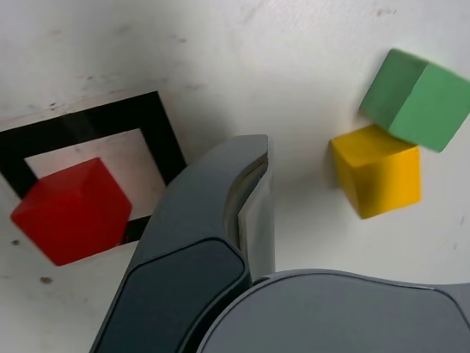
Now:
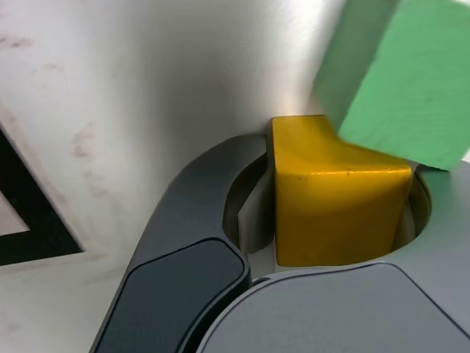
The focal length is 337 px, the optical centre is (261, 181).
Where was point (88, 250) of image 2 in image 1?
hidden
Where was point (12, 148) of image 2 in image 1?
[181, 141]
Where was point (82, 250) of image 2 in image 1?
hidden
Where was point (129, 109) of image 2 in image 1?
[257, 111]
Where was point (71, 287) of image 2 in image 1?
hidden
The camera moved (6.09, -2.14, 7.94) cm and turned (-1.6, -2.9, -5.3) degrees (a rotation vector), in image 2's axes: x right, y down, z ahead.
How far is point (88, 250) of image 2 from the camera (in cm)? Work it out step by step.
Match in image 1: hidden, so can't triangulate
Depth by eye ≈ 16.1 cm
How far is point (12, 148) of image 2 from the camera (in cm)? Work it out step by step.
Match in image 1: (181, 141)
Lens distortion: small
Corrected for the turn = (181, 141) rotated by (1.6, 2.9, 5.3) degrees = (203, 125)
Shift in x = 203 - 12 = 191 px
Pixels from centre = 203 - 261 = -58 px
Depth = (focal length · move right - pixels from centre · move ahead) / shift = (337 · 6.09 - (-58) · 7.94) / 191 = (2052.33 - (-460.52)) / 191 = 2512.85 / 191 = 13.2 cm
